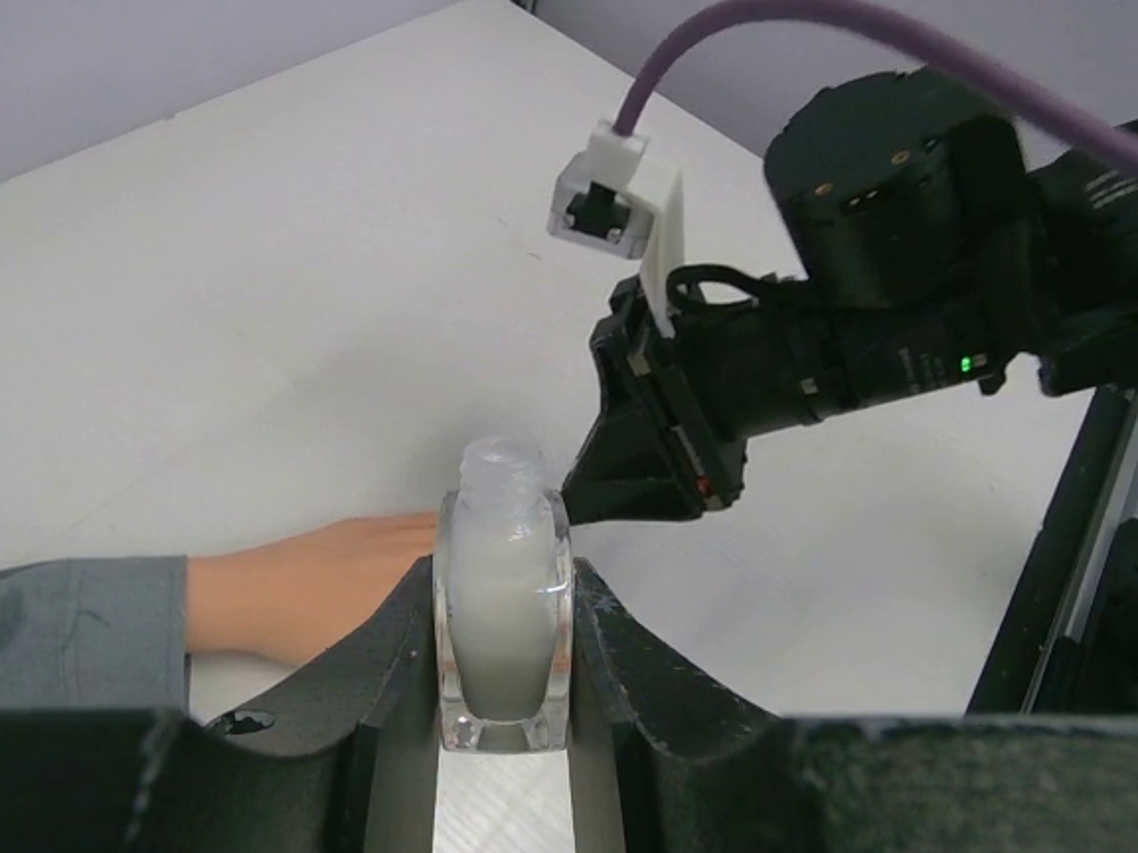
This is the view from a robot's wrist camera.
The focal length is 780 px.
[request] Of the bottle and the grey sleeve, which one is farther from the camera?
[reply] the grey sleeve
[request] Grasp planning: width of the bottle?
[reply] about 20 mm
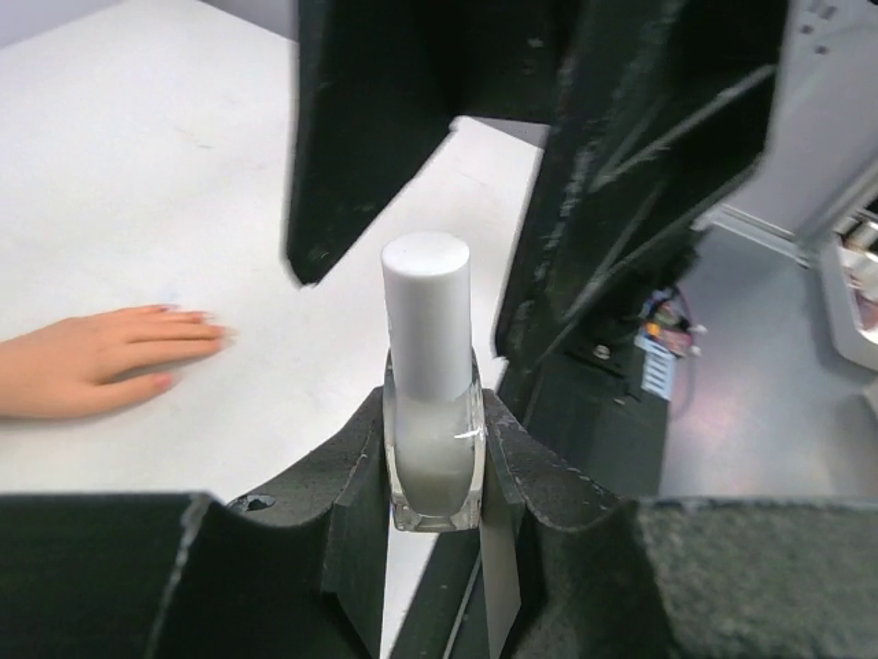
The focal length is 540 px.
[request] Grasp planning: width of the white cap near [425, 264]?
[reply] about 15 mm
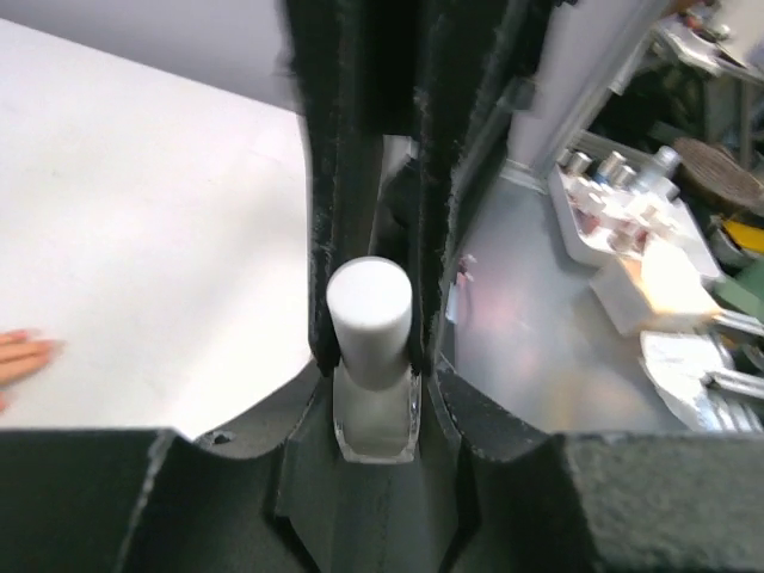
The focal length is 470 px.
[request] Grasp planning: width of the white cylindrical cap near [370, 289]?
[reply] about 16 mm
